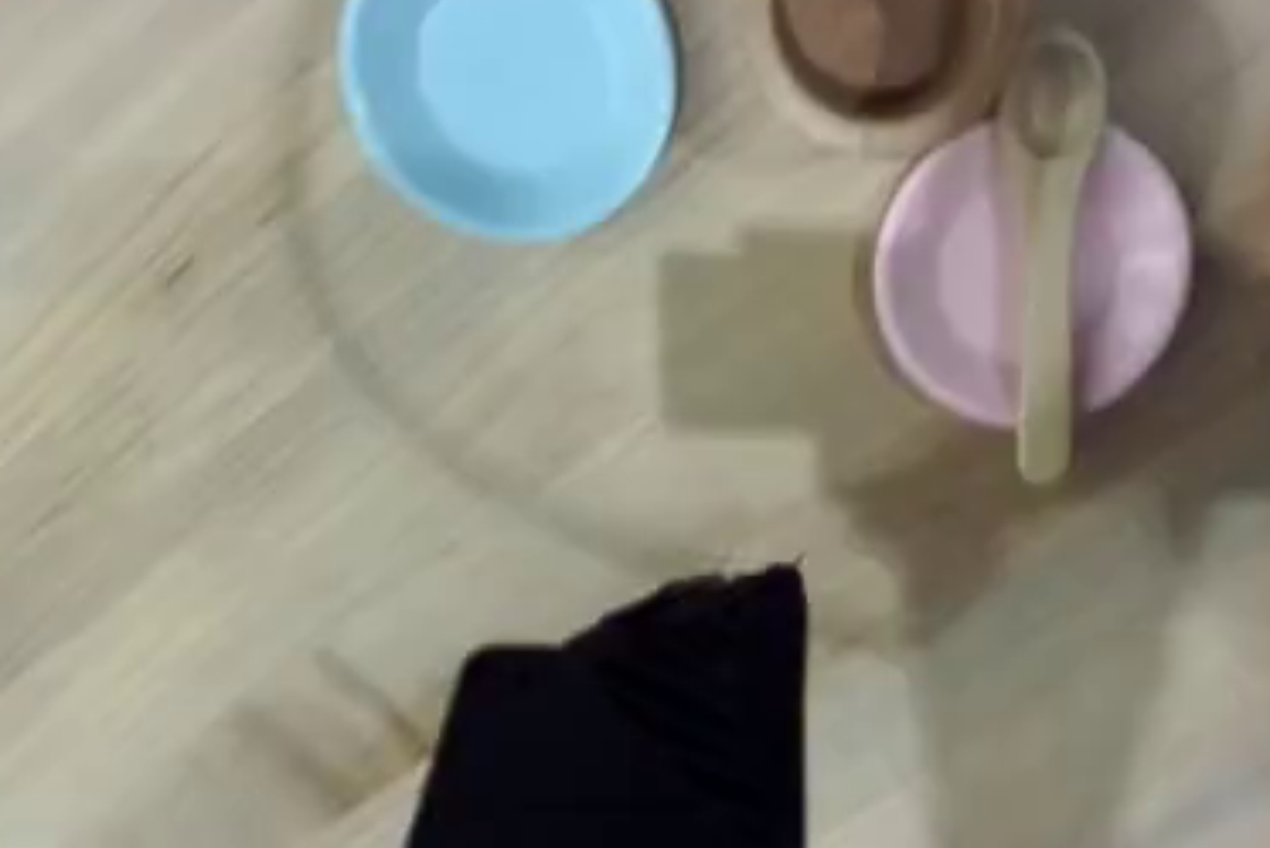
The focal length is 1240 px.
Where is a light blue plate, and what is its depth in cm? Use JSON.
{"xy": [505, 49], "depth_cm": 29.9}
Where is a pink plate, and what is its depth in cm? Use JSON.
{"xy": [951, 246], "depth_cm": 31.5}
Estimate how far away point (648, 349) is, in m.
0.329
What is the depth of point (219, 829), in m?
0.382
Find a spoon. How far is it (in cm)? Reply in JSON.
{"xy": [1060, 86], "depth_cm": 29.1}
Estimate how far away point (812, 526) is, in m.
0.347
